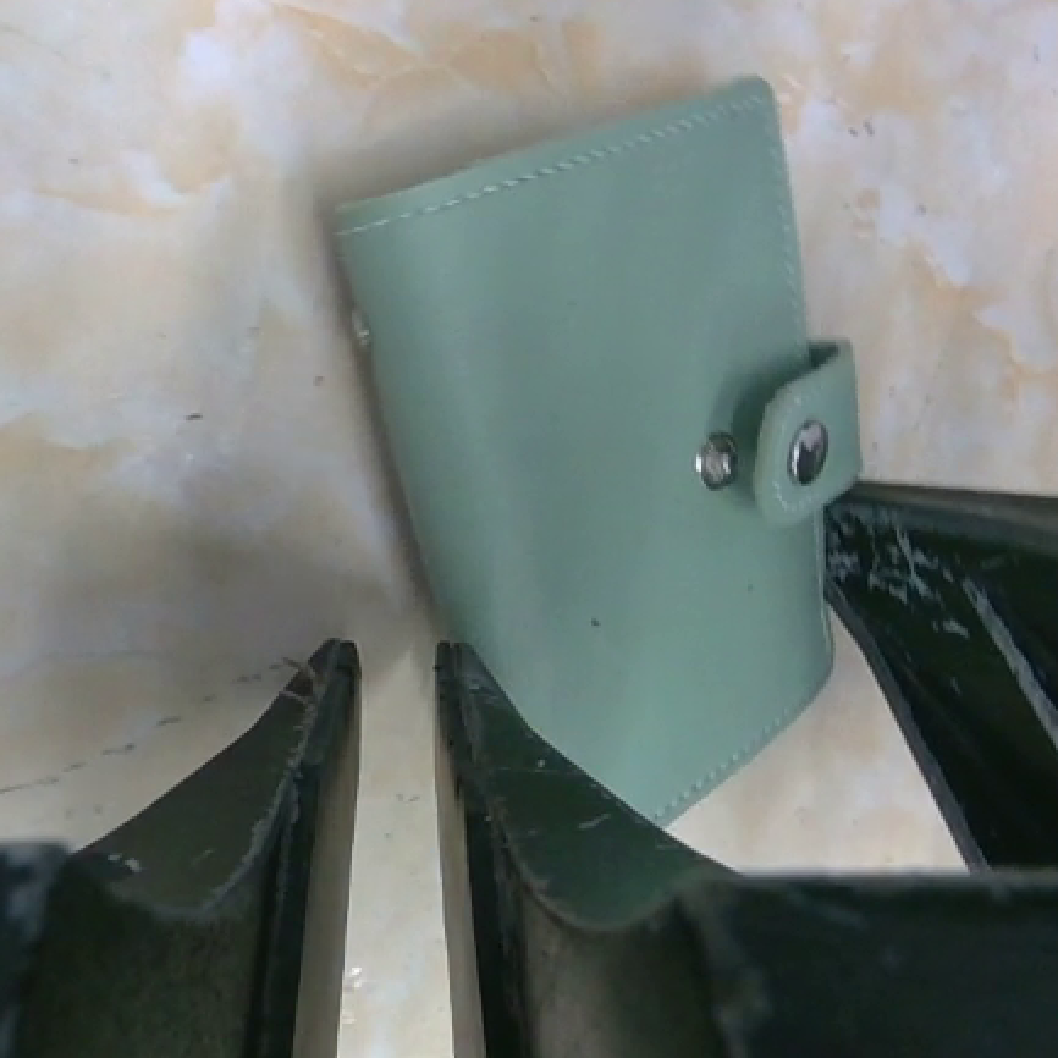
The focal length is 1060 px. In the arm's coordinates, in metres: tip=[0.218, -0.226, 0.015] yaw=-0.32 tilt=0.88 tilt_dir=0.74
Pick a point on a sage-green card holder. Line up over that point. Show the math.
Sage-green card holder: pixel (612, 394)
Going straight down, the gripper lands at: (362, 656)
Gap right in the picture ≈ 0.029 m
Gap up in the picture ≈ 0.038 m
Picture right, in the arm's axes = (cos(yaw), sin(yaw)) = (cos(-0.32), sin(-0.32)) = (0.949, -0.315)
Picture up, in the arm's axes = (-sin(yaw), cos(yaw)) = (0.315, 0.949)
Move = gap right × picture right + gap up × picture up = 0.029 × (0.949, -0.315) + 0.038 × (0.315, 0.949) = (0.039, 0.027) m
Goal = tip + move = (0.218, -0.226) + (0.039, 0.027) = (0.257, -0.199) m
Length of the move = √(0.039² + 0.027²) = 0.047 m
Lined up before the move (within 0.02 m)? 0.047 ≥ 0.02, so no
